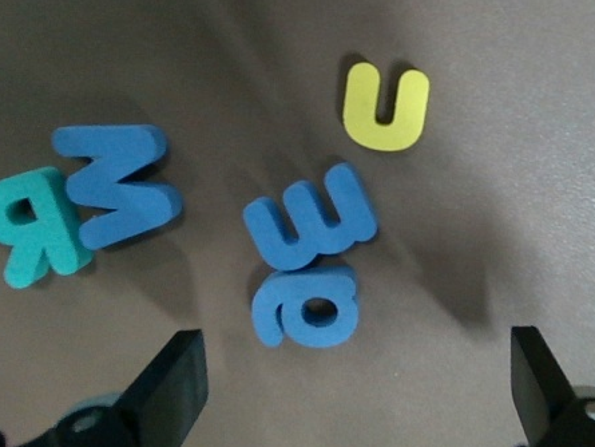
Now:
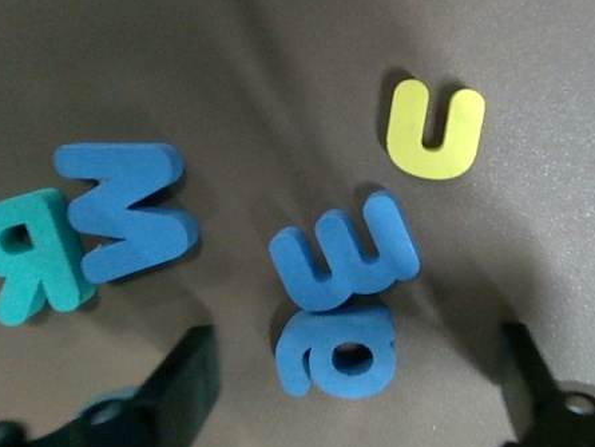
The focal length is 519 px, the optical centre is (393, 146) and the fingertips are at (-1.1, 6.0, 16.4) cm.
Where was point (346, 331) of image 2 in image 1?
[313, 288]
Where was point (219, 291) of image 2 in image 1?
[202, 254]
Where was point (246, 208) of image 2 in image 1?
[223, 180]
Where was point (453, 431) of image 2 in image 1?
[414, 378]
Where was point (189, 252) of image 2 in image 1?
[174, 220]
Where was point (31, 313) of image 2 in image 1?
[36, 277]
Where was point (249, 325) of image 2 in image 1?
[229, 285]
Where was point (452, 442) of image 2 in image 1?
[413, 387]
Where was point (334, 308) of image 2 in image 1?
[302, 267]
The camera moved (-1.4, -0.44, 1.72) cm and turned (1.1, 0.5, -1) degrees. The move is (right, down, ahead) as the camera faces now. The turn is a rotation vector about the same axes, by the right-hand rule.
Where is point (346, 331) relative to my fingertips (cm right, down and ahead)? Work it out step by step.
Match in image 1: (313, 288)
Lens distortion: small
Corrected for the turn = (313, 288) rotated by (-1.1, -0.5, 1) degrees = (305, 298)
Parallax in x = 305 - 346 = -41 px
Pixels from centre = 305 - 393 = -88 px
Depth = (focal length * move right - pixels from centre * move ahead) / parallax = (519 * (-1.4) - (-88) * 1.72) / (-41) = (-726.6 - (-151.36)) / (-41) = -575.24 / (-41) = 14.0 cm
Right of the camera = (x - centre x) * depth / focal length = (346 - 393) * 14.0 / 519 = -1.3 cm
Down from the camera = (y - centre y) * depth / focal length = (331 - 146) * 14.0 / 519 = 5.0 cm
From the fingertips = (right, down, depth) - fingertips = (-1.3, 5.0, 14.0) - (-1.1, 6.0, 16.4) = (-0.2, -1.0, -2.4) cm
Between the fingers? maybe
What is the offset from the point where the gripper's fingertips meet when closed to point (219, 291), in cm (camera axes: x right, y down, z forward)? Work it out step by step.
Match in image 1: (202, 254)
Lens distortion: small
Corrected for the turn = (202, 254) rotated by (-1.1, -0.5, 1) degrees = (194, 261)
Parallax in y = 261 - 291 = -30 px
Pixels from centre = 261 - 146 = 115 px
Depth = (focal length * move down - pixels from centre * move ahead) / parallax = (519 * (-0.44) - 115 * 1.72) / (-30) = (-228.36 - 197.8) / (-30) = -426.16 / (-30) = 14.2 cm
Right of the camera = (x - centre x) * depth / focal length = (219 - 393) * 14.2 / 519 = -4.8 cm
Down from the camera = (y - centre y) * depth / focal length = (291 - 146) * 14.2 / 519 = 4.0 cm
From the fingertips = (right, down, depth) - fingertips = (-4.8, 4.0, 14.2) - (-1.1, 6.0, 16.4) = (-3.7, -2.0, -2.2) cm
Between the fingers? no
